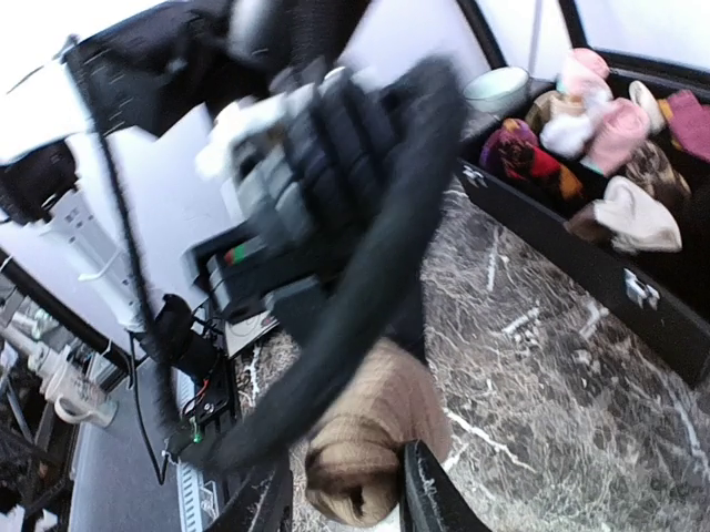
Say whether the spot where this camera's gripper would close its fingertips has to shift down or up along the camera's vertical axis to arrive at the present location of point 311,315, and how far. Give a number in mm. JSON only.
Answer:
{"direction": "up", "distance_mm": 36}

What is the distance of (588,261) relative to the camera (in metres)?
0.254

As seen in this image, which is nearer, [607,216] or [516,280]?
[607,216]

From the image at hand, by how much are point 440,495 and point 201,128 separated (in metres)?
0.648

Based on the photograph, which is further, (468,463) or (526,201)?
(526,201)

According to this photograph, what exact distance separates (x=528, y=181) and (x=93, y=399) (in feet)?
2.635

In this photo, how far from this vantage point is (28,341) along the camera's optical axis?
0.961 metres

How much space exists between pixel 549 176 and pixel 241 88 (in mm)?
294

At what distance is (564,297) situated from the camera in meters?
0.303

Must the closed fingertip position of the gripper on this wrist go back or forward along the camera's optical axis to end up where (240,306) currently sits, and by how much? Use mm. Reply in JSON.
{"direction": "forward", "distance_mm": 29}

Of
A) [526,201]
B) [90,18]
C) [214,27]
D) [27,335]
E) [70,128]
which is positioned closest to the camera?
[214,27]

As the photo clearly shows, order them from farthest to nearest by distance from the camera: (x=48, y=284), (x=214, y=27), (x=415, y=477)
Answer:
(x=48, y=284) → (x=214, y=27) → (x=415, y=477)

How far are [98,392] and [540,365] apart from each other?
29.97 inches

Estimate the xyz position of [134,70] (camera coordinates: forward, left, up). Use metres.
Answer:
(0.146, 0.100, 0.094)

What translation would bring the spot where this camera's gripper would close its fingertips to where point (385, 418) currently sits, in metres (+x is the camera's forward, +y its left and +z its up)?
(0.006, -0.011, 0.010)

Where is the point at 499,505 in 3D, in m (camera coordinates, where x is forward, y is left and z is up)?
(0.220, -0.111, -0.172)

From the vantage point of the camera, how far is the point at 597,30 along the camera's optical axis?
34.4 cm

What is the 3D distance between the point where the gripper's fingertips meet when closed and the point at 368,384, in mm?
26

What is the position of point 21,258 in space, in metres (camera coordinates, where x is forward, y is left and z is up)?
(0.546, 0.619, 0.015)

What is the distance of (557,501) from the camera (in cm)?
19.8

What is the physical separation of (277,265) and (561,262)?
29.0 centimetres

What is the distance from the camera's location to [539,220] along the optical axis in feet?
0.993

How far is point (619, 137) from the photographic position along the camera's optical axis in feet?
0.910

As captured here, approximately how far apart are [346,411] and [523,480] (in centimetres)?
21.2

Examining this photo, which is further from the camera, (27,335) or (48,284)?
(27,335)

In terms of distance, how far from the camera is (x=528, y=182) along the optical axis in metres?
0.331

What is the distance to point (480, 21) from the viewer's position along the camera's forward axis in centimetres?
61.6
